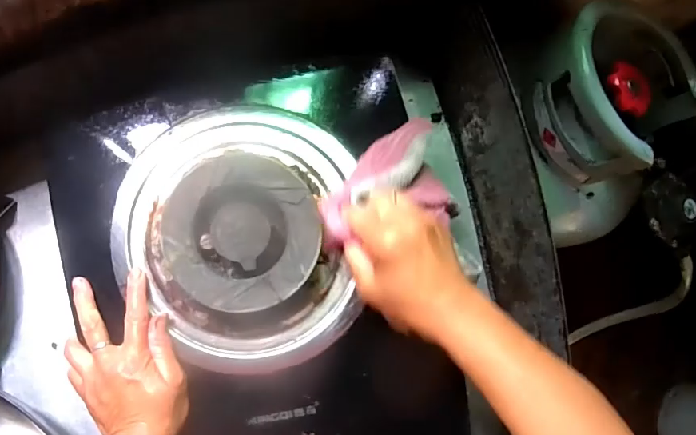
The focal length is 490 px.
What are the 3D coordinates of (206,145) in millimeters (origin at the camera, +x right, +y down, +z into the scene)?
(-123, -66, 422)

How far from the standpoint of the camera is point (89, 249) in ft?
1.289

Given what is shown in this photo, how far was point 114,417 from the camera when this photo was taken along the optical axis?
0.345m

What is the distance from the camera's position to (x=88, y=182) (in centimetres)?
39.9

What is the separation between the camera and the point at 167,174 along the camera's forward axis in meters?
0.412

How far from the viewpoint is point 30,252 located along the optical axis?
463 mm

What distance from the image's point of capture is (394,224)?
0.356m

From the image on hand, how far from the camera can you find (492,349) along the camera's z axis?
330 mm

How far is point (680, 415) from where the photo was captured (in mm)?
1033

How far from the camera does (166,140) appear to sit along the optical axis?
16.30 inches

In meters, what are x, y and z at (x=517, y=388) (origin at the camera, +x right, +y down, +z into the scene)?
(0.122, 0.112, 0.314)
